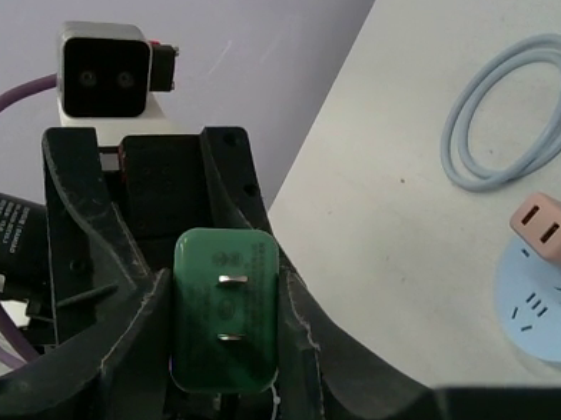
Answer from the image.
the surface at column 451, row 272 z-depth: 0.460 m
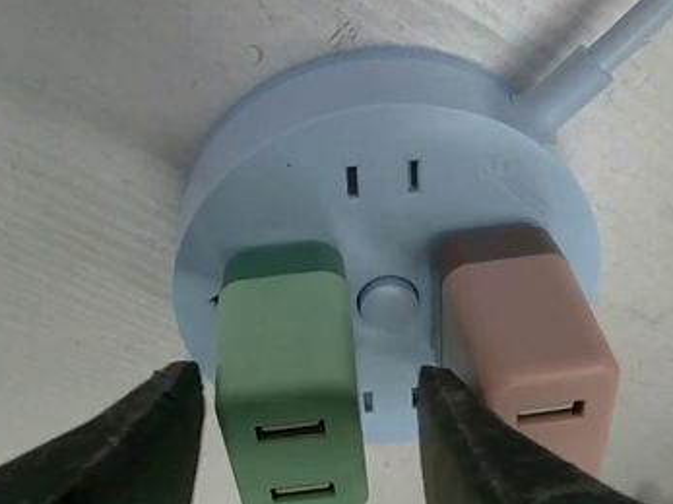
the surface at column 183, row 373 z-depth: 0.138 m
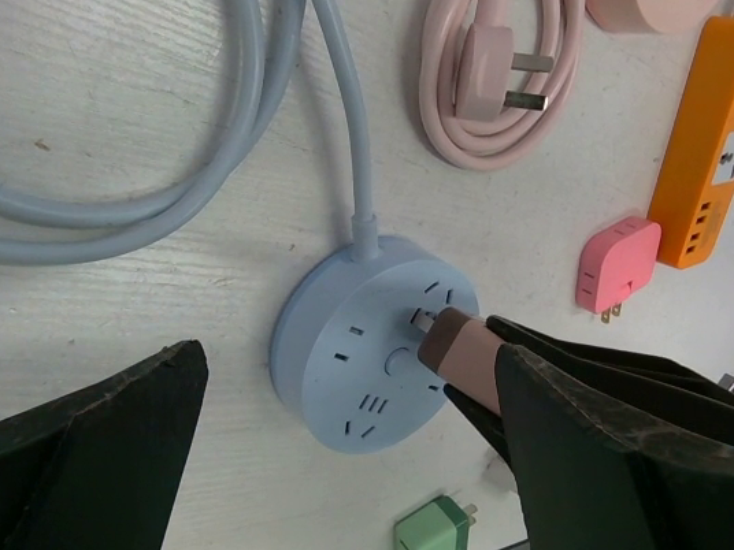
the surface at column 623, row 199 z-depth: 0.354 m
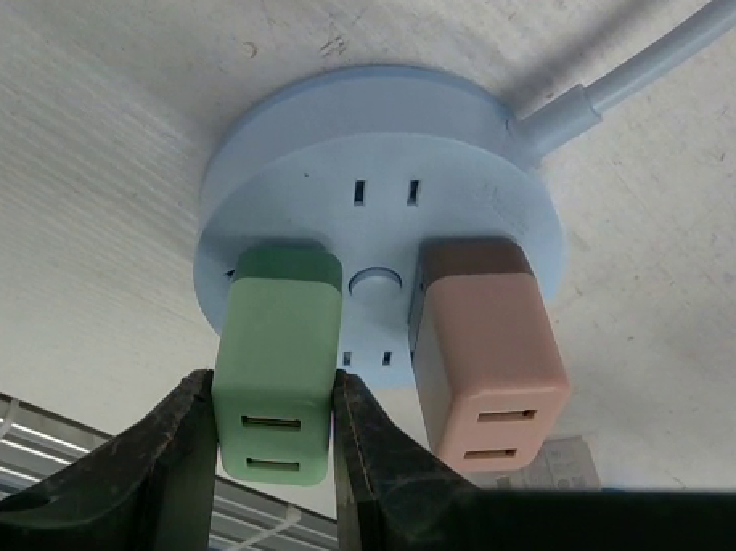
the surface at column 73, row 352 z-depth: 0.233 m
